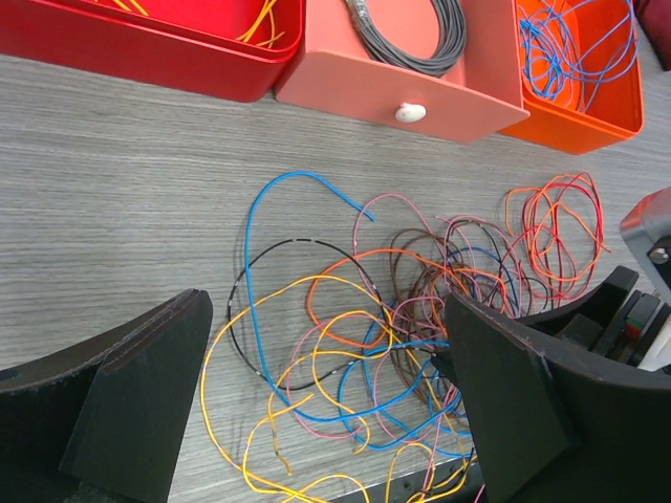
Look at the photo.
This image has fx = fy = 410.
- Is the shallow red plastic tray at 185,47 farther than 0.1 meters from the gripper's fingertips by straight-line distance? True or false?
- True.
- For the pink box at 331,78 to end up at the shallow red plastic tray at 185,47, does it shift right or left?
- Left.
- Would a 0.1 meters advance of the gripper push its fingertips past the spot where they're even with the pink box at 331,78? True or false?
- False.
